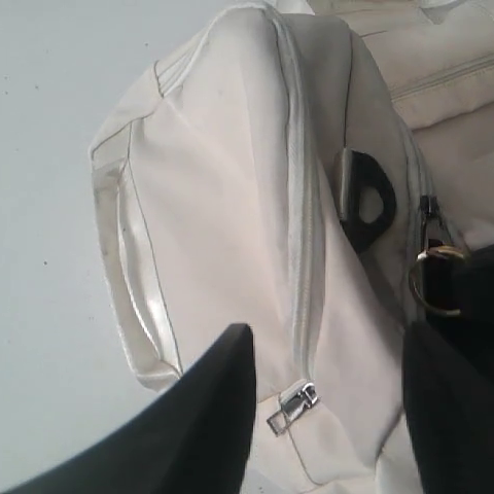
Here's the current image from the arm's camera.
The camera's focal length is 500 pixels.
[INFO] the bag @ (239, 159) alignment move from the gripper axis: left 47 millimeters and up 7 millimeters
